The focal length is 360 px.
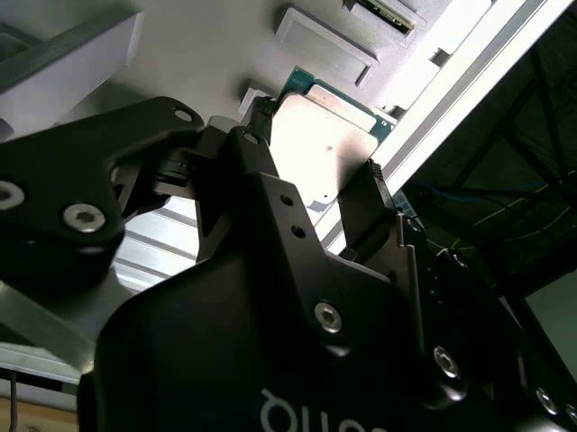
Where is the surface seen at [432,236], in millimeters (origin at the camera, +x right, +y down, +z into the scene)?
(572, 84, 1401)

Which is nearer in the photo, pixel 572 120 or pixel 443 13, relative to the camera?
pixel 443 13

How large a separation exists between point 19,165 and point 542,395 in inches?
4.91

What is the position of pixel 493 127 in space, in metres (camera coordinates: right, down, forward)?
(0.641, -0.272, 1.097)

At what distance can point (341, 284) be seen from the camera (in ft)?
0.288

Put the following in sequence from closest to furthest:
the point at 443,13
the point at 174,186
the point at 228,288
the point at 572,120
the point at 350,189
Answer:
the point at 228,288
the point at 174,186
the point at 350,189
the point at 443,13
the point at 572,120

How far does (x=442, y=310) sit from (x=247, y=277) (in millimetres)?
50

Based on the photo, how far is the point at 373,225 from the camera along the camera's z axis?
0.137m

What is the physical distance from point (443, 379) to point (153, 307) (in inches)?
2.25

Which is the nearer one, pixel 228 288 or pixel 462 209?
pixel 228 288

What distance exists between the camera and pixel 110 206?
67 mm

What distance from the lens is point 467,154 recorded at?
3.807 ft

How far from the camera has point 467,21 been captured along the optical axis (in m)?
0.197

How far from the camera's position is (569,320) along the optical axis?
1.005m

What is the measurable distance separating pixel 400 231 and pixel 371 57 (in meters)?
0.119

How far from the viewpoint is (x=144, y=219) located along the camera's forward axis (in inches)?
11.71

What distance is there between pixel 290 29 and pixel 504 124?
1.127 metres

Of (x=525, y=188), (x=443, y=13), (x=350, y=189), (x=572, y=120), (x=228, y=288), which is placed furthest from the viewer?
(x=525, y=188)

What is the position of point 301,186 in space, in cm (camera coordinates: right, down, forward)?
(0.7, -1.2, 15.9)

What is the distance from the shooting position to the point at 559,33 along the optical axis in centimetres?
93.8

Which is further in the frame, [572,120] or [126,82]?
[572,120]

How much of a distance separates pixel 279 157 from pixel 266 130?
0.021 metres

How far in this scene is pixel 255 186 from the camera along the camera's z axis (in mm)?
91
